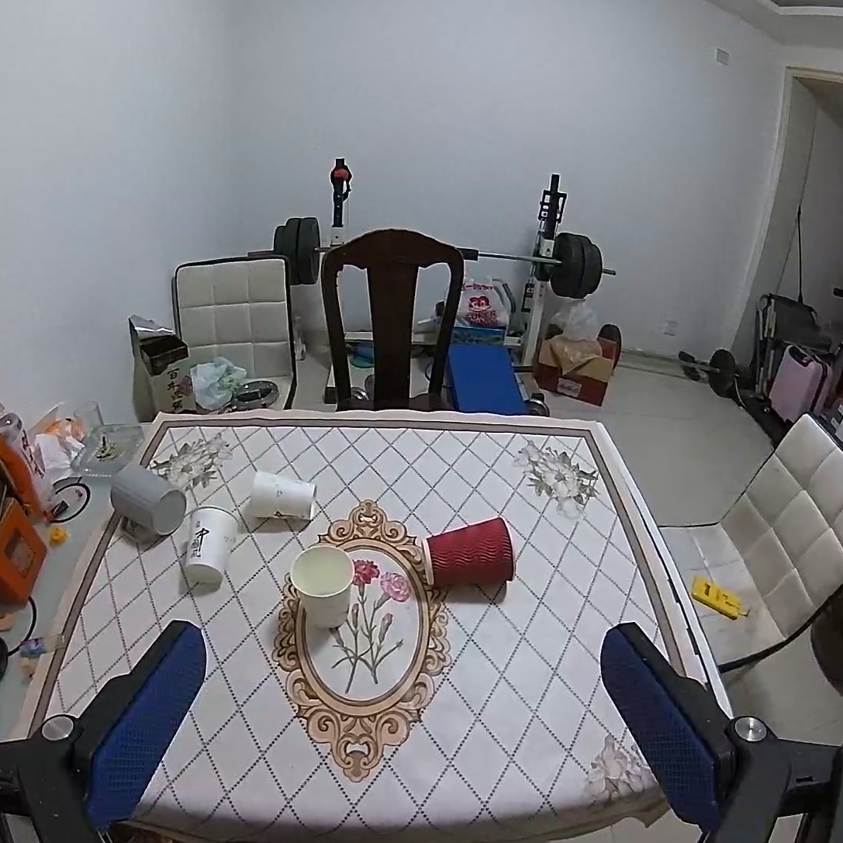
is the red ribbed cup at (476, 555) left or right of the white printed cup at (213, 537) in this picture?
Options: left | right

right

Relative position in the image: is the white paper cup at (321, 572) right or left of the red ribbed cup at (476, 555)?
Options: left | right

left

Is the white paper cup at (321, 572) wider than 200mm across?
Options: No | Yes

No

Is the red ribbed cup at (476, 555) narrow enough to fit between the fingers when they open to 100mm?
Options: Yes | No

Yes

